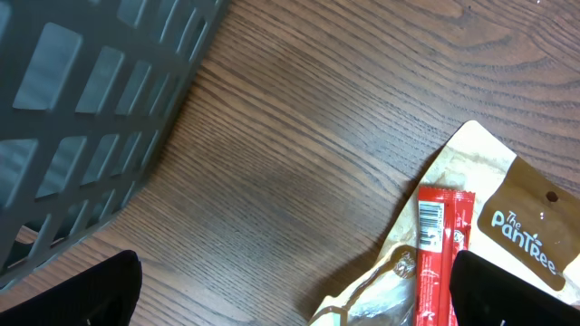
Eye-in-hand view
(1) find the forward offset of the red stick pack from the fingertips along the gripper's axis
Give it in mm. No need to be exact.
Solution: 91 millimetres
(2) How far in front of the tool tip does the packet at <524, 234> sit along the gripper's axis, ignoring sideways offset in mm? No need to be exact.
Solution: 85 millimetres
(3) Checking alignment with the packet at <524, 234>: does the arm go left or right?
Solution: Right
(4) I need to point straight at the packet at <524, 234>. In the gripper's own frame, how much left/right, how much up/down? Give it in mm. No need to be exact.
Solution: Right by 158 millimetres; down by 57 millimetres
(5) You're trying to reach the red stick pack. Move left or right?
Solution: Right
